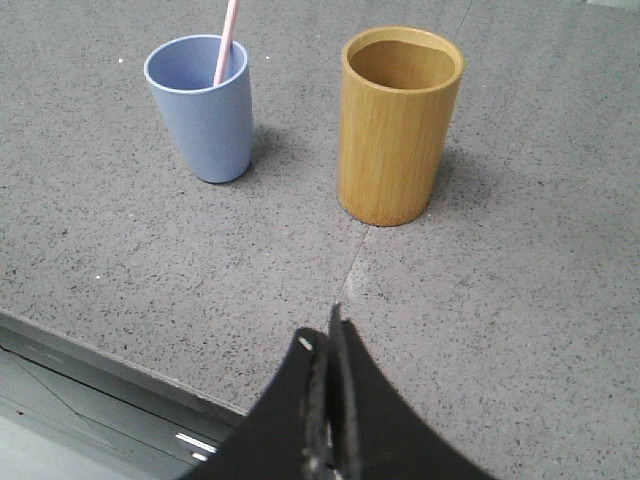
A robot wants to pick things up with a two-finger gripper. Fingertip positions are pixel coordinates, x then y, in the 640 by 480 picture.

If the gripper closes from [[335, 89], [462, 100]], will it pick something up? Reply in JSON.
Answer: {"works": true}

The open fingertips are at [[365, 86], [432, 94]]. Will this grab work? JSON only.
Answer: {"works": false, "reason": "too_narrow"}

